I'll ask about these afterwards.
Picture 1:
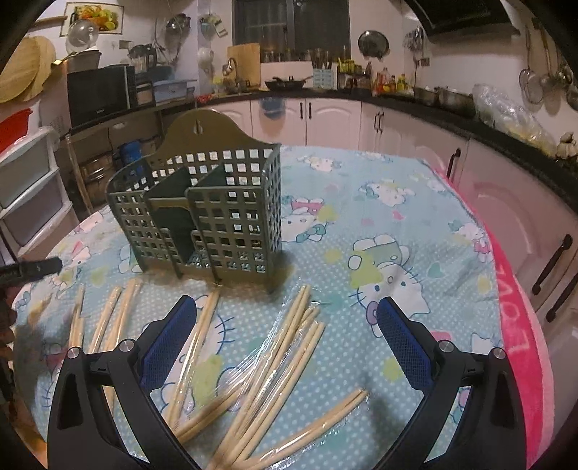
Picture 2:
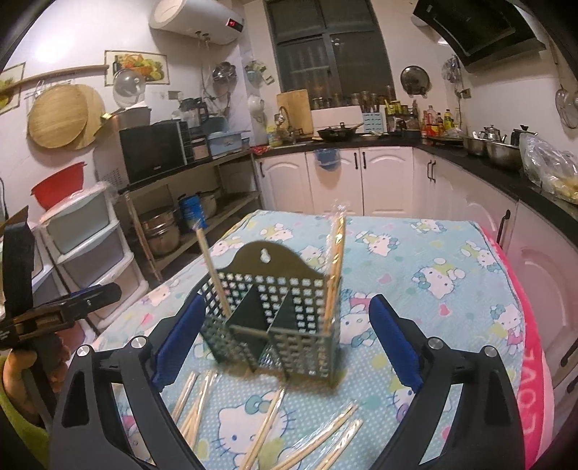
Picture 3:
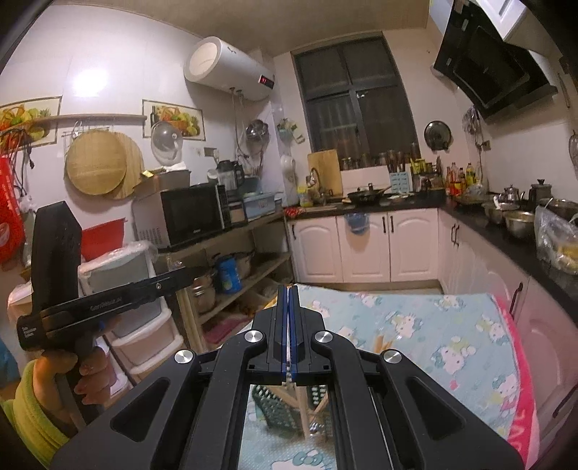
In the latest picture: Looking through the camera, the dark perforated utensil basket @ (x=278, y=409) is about 26.4cm away.
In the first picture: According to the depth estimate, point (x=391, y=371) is 13.7cm from the camera.
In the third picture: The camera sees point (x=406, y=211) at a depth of 147.8cm.
